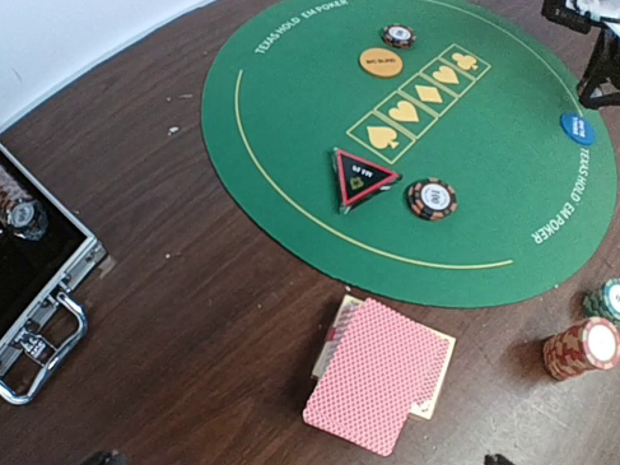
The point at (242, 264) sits thirty-five centimetres from the camera.
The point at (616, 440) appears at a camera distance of twenty-eight centimetres.
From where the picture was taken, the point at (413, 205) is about thirty-seven centimetres away.
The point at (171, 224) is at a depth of thirty-six centimetres.
